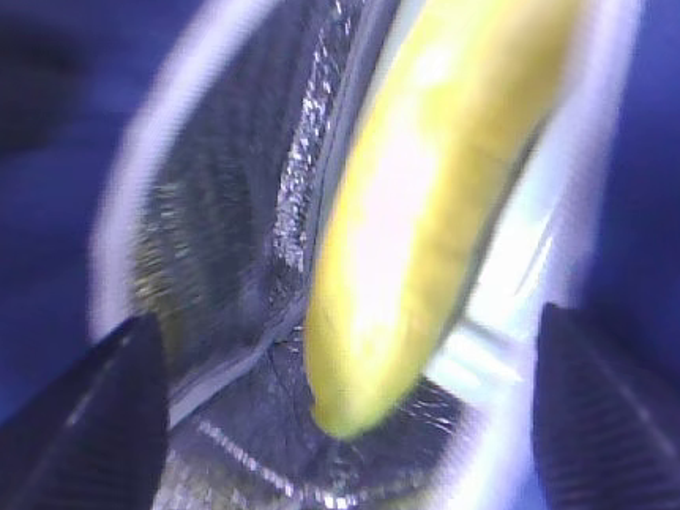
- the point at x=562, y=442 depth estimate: 0.107 m
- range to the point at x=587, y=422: 0.097 m
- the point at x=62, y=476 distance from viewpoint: 0.083 m
